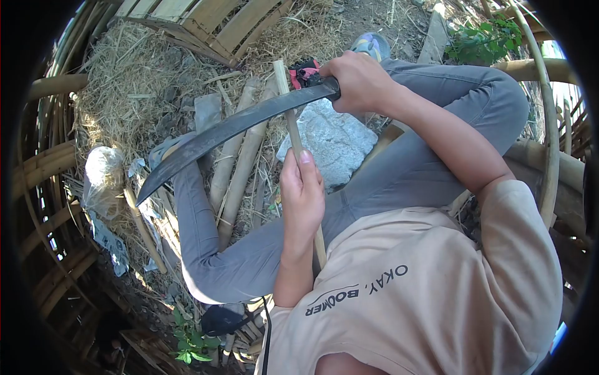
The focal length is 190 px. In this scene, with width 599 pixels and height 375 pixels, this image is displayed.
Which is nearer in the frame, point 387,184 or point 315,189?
point 315,189

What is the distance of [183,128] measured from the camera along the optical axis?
533 millimetres

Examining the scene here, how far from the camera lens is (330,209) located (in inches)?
15.00

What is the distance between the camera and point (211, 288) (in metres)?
0.382

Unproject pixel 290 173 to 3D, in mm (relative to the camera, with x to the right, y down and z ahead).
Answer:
(-19, -26, 257)

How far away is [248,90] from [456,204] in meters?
0.697

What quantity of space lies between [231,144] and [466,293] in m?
0.578

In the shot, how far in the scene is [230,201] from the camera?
55.8 cm

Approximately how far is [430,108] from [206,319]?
0.950 metres

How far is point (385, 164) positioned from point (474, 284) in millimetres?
289

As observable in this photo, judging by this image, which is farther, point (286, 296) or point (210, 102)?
point (210, 102)

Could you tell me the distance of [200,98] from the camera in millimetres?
499

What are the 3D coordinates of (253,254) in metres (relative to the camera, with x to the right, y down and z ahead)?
(-0.112, 0.134, 0.396)

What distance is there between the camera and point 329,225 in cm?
37.3

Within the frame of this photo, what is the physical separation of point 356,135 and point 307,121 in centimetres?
12.5

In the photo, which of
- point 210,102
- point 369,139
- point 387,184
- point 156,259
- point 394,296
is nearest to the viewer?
point 394,296

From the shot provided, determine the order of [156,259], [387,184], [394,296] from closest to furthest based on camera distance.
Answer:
[394,296], [387,184], [156,259]

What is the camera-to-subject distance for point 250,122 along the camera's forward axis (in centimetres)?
19.7

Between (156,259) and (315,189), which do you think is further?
(156,259)

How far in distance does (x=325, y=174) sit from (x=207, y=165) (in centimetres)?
40.6

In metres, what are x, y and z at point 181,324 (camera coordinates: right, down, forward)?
(-0.659, 0.697, 0.686)

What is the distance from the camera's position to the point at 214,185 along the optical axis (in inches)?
21.41

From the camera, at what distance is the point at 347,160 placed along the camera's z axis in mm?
466
